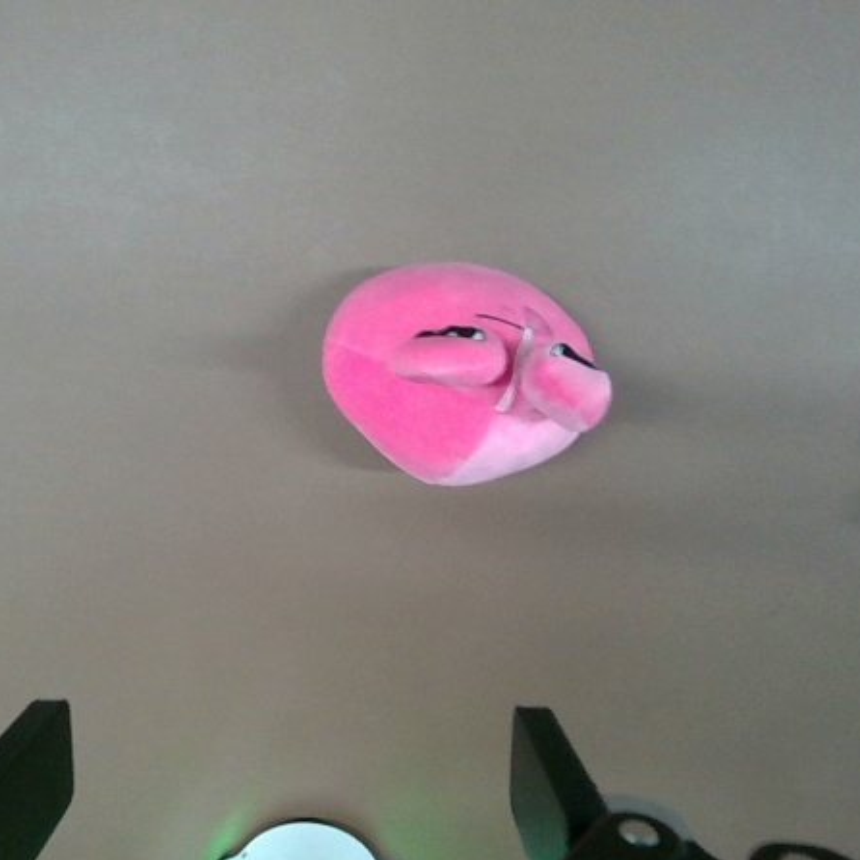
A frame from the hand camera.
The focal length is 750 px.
Query: What does the pink toy @ (463,375) measure across? Give it in cm.
Result: 15.9 cm
Query: How far off is the pink toy @ (463,375) from whoever took this picture? Give it in cm.
Result: 39.0 cm
